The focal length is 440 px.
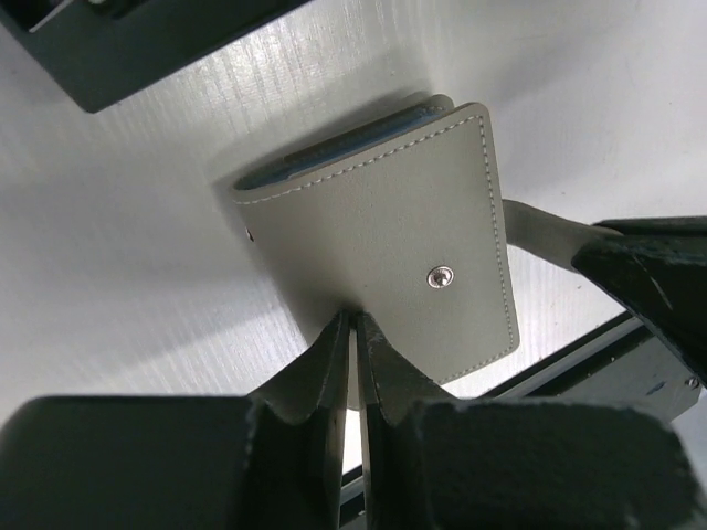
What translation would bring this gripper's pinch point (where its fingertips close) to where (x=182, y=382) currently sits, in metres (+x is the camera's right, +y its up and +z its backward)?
(-0.057, -0.021, -0.006)

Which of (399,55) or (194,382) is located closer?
(399,55)

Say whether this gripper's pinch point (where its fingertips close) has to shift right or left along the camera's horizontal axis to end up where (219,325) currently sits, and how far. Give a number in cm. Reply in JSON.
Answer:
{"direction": "left", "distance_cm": 4.3}

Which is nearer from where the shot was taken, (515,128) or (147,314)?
(147,314)

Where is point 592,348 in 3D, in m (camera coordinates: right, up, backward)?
(0.162, -0.046, -0.276)

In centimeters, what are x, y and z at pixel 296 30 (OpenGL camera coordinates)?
(-1.4, 6.9, -11.8)

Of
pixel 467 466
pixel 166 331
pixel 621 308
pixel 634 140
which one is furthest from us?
pixel 621 308

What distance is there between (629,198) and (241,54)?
0.203m

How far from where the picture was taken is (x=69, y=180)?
0.112m

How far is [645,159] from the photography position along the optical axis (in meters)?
0.208

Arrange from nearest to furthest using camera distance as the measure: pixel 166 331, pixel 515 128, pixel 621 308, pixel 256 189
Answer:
1. pixel 256 189
2. pixel 166 331
3. pixel 515 128
4. pixel 621 308

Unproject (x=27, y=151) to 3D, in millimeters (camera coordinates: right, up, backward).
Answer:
(-79, 32, -105)

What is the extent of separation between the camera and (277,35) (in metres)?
0.117

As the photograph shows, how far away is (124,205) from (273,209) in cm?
4.1

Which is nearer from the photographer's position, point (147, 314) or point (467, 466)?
point (467, 466)

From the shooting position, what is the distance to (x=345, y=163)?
0.121 metres

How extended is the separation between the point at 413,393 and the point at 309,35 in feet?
0.333

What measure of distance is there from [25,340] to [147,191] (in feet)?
0.188

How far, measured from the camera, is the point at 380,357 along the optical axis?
9.9cm

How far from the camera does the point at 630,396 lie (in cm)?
31.7

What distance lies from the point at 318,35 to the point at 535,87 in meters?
0.090

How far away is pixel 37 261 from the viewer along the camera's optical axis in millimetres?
118

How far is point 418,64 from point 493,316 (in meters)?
0.092

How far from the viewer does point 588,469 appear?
2.8 cm

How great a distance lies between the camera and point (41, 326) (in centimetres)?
12.6

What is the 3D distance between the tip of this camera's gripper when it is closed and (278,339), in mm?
29

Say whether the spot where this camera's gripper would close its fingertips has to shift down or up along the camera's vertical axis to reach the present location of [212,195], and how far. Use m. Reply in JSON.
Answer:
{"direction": "up", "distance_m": 0.042}
